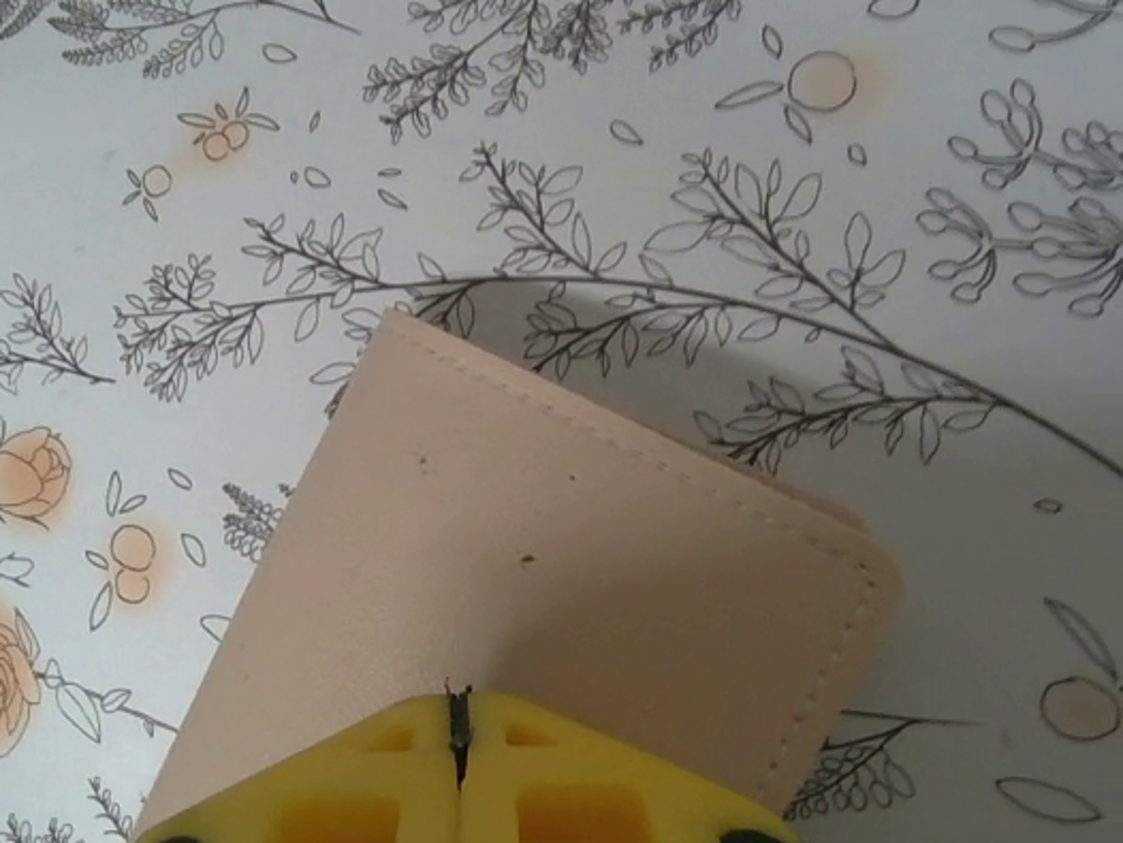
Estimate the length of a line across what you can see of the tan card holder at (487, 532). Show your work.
Real span ≈ 6.8 cm
Edges: (261, 564), (786, 802)
Span in pixels = √((786 - 261)² + (802 - 564)²) = 576 px
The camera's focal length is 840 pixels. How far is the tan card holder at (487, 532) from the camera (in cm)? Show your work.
Depth = focal length × real span / span in pixels = 840 × 6.8 / 576 = 9.9 cm
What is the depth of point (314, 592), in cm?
10.8
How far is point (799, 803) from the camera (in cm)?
11.2
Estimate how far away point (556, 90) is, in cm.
12.8
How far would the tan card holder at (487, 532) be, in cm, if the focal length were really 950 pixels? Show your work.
Depth = focal length × real span / span in pixels = 950 × 6.8 / 576 = 11.2 cm
